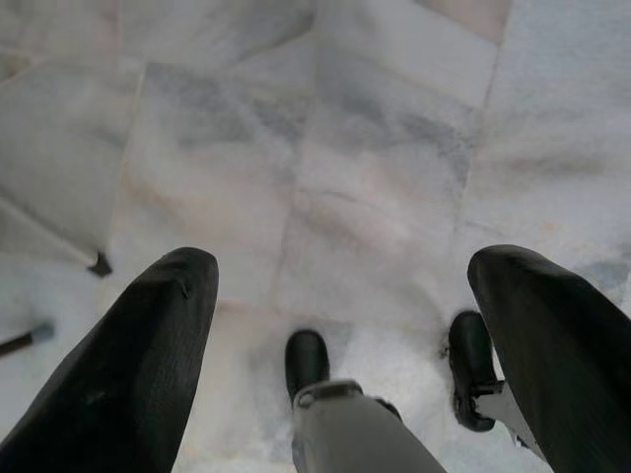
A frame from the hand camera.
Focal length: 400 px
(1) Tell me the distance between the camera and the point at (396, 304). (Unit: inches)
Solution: 25.5
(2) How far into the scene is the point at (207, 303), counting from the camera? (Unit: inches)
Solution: 3.6
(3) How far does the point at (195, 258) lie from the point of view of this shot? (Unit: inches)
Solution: 3.7
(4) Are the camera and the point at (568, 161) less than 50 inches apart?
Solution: yes
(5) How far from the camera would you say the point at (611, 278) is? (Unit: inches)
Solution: 26.7
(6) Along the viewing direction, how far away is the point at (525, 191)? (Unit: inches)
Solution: 26.2
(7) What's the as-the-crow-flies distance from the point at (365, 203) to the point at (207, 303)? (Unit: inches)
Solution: 22.3
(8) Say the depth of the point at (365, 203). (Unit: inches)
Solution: 25.4
